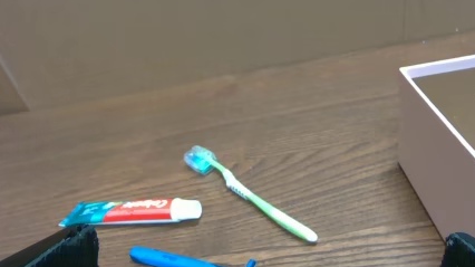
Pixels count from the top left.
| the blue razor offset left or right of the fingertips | 6.8 centimeters to the left. |
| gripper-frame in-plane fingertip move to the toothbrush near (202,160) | 7.4 centimeters to the left, 14.9 centimeters down. |
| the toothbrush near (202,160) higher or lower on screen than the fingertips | Higher. |
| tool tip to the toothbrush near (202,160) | 31.8 centimeters. |
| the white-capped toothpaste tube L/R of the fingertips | Left. |
